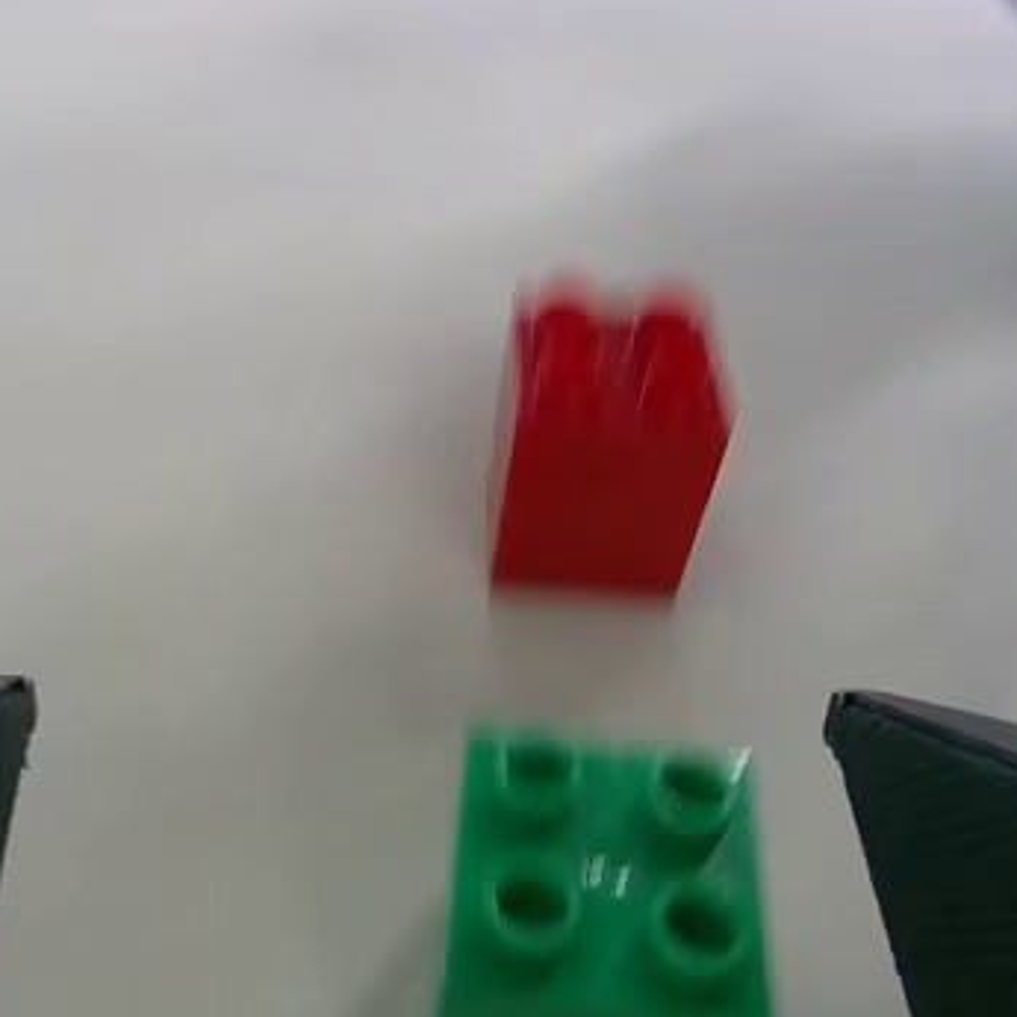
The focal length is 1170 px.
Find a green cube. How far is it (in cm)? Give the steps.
Position in the image: (605, 941)
Edges: (448, 923), (769, 965)
Size in pixels = √((769 - 448)² + (965 - 923)²) = 324 px
Real size ≈ 3.1 cm
Distance = focal length · real size / size in pixels = 1170 · 3.1 / 324 = 11.2 cm
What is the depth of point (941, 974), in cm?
8.3
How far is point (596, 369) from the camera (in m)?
0.174
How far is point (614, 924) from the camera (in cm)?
11.3
